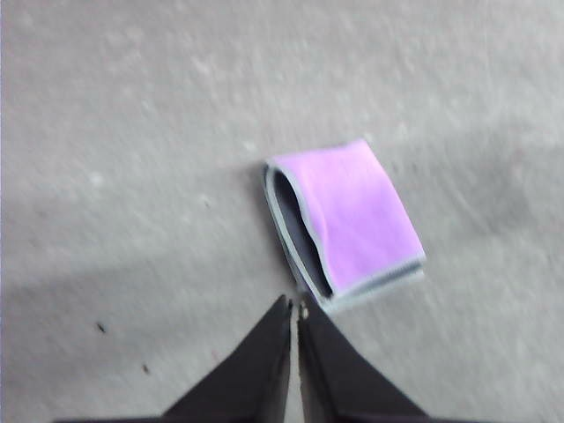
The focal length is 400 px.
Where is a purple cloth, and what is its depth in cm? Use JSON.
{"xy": [359, 226], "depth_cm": 34.8}
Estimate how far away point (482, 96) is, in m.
0.505
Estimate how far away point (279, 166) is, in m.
0.326
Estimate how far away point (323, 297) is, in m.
0.309
